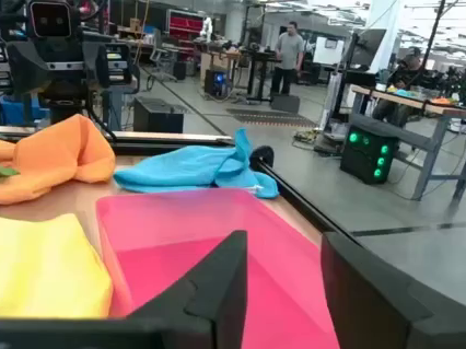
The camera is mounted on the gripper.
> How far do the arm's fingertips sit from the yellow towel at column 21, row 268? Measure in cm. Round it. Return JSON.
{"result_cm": 35}
